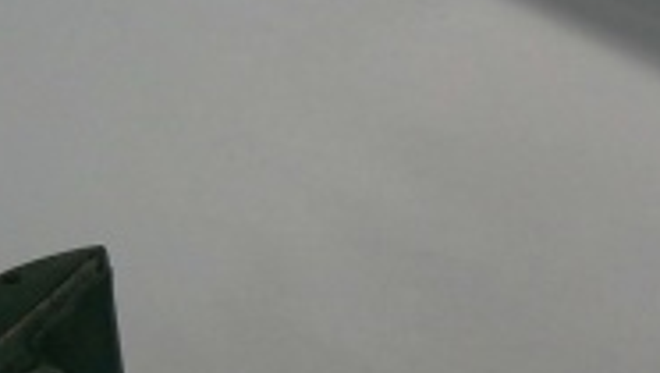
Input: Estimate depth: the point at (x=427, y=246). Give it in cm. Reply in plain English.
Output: Measured from the camera, the point at (x=427, y=246) is 19.1 centimeters away.
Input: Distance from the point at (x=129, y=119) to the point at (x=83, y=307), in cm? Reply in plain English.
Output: The direct distance between the point at (x=83, y=307) and the point at (x=129, y=119) works out to 15.1 centimeters.
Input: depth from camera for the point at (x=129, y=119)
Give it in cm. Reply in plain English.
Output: From the lens, the point at (x=129, y=119) is about 22.8 centimeters away.
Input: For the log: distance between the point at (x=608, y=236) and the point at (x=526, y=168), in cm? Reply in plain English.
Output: The actual distance between the point at (x=608, y=236) and the point at (x=526, y=168) is close to 2.9 centimeters.
